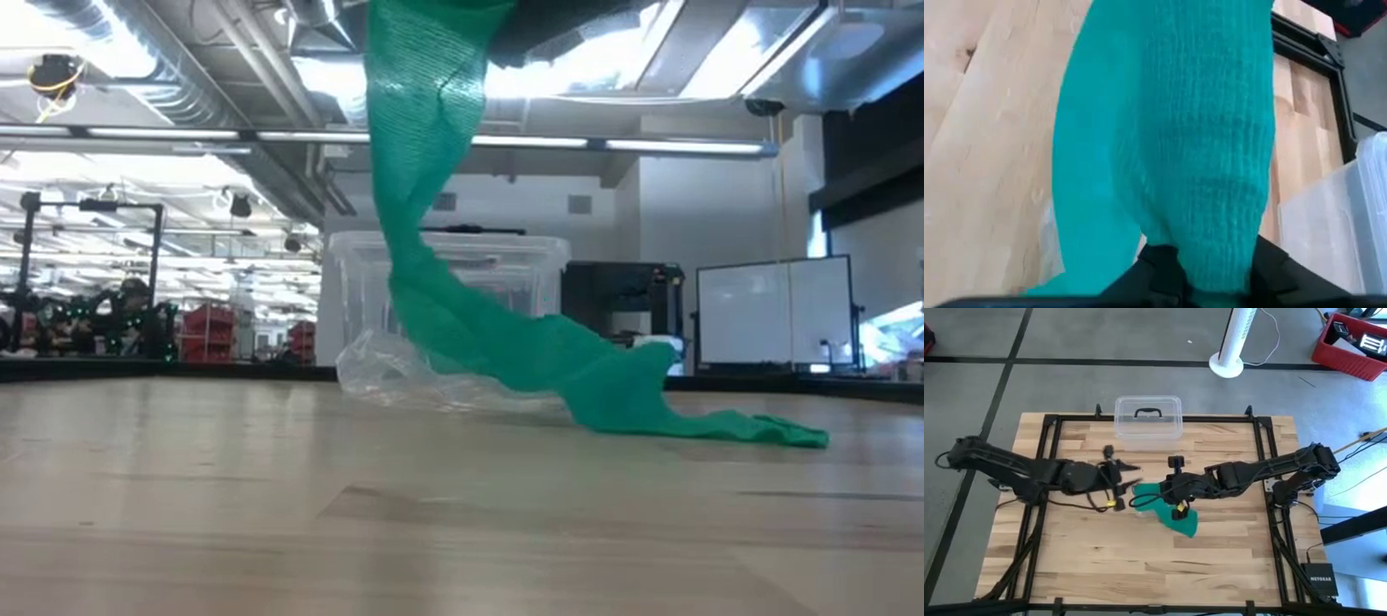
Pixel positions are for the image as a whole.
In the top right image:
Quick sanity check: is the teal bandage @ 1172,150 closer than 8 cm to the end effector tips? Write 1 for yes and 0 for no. 1
